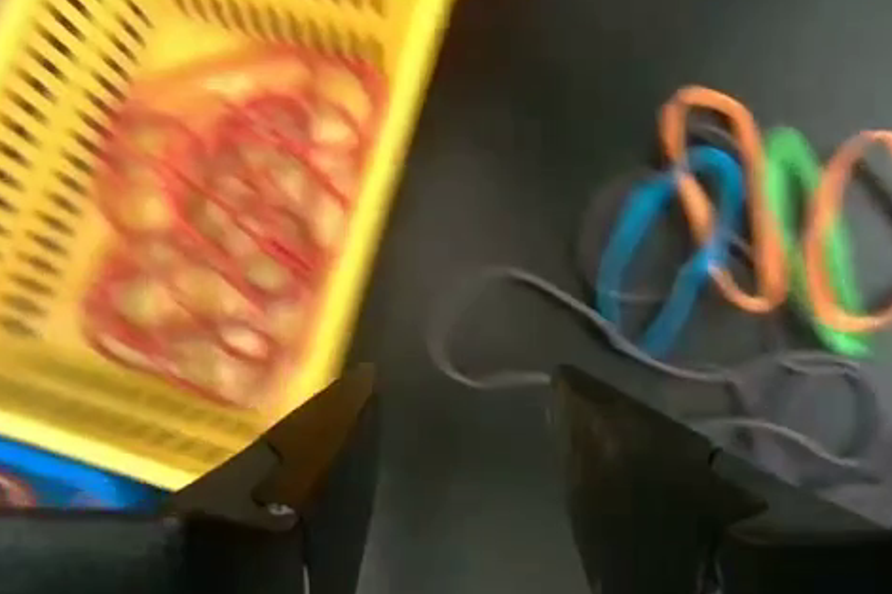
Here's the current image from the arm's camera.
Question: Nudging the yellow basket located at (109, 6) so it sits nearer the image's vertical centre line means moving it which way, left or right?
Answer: right

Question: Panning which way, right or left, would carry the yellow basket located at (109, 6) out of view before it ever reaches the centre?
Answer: right

